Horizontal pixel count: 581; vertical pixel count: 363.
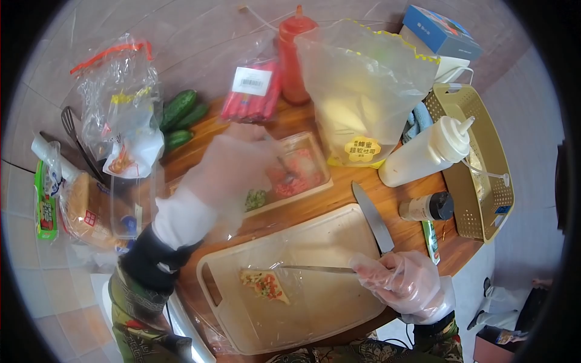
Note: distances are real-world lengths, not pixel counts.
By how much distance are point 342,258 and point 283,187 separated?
159mm

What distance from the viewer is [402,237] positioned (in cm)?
29.8

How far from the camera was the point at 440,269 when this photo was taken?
276 mm

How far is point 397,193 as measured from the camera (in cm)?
31.5

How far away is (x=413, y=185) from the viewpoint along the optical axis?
315 mm

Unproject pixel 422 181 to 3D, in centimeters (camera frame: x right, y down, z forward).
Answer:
(28.8, -1.2, 31.7)

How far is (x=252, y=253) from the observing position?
0.994 ft

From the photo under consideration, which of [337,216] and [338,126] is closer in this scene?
[338,126]

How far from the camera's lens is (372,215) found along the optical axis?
1.009 feet

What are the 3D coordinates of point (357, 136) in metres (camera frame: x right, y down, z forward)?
(0.105, -0.074, 0.252)

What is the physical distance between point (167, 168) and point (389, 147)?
418 millimetres

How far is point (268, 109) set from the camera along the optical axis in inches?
12.58

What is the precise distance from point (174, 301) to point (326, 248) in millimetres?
316

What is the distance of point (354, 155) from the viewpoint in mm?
274

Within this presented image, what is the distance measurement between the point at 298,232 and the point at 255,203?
86mm

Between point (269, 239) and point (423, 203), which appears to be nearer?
point (423, 203)

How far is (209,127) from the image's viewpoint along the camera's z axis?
0.35m

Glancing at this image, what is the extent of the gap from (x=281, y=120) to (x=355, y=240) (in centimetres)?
27.0

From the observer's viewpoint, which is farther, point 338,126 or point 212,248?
point 212,248

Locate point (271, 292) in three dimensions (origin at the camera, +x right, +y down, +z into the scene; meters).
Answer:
(-0.023, 0.174, 0.271)

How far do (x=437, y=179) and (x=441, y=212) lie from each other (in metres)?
0.18
